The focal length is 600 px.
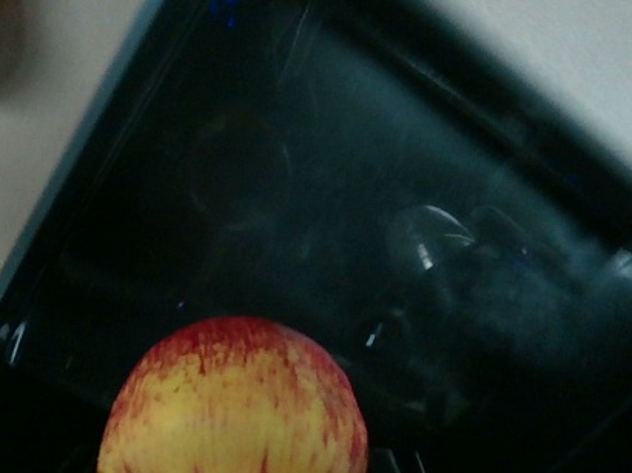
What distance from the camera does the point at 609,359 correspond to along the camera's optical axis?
337mm

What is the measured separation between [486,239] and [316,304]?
9.0 centimetres

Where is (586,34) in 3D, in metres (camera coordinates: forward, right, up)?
(0.278, 0.119, 0.089)

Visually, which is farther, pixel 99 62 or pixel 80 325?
pixel 80 325

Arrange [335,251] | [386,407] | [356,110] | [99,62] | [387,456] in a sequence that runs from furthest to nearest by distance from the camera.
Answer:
[386,407] > [335,251] > [356,110] > [99,62] > [387,456]

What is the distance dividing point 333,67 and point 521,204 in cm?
11.4

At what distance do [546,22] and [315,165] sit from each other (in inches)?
4.65

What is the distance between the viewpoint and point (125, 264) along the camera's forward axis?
284 mm

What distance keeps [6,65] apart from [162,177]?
0.261 ft

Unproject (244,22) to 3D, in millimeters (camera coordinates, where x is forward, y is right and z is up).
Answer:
(252, -30, 89)

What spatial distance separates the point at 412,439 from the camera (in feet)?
1.118

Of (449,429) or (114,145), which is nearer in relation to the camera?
(114,145)

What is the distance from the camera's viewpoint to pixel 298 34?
257mm

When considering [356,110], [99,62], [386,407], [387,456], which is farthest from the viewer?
[386,407]

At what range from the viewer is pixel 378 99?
272mm

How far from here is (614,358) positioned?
337 millimetres

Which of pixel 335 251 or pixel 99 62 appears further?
pixel 335 251

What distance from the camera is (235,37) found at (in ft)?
0.833

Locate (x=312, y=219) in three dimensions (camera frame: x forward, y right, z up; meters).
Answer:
(0.288, -0.002, 0.008)

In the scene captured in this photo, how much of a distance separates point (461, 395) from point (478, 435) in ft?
0.104

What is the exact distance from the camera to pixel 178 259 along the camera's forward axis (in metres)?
0.286

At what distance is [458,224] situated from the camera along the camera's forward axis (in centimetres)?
29.9
